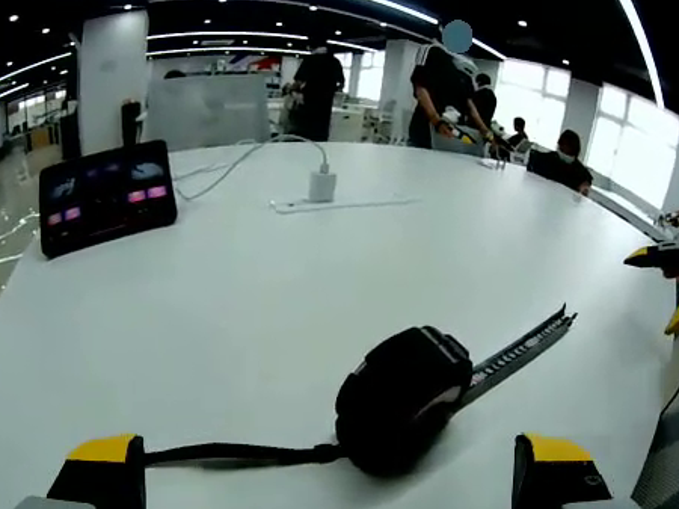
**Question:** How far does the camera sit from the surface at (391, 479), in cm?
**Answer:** approximately 16.9 cm

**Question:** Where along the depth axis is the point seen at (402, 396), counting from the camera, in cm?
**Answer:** approximately 14.5 cm

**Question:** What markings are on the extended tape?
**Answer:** It has a row of printed marks along its dark blade.

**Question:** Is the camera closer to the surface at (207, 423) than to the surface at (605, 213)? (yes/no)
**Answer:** yes

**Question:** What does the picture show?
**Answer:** A black tape measure with its blade partly out lies on a white table in an office, with a tablet and charger behind it and people in the background.

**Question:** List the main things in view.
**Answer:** Tape measure, tablet, white charger, cables, table, people, gripper tips

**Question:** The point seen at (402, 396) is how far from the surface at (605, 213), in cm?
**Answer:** approximately 174.6 cm

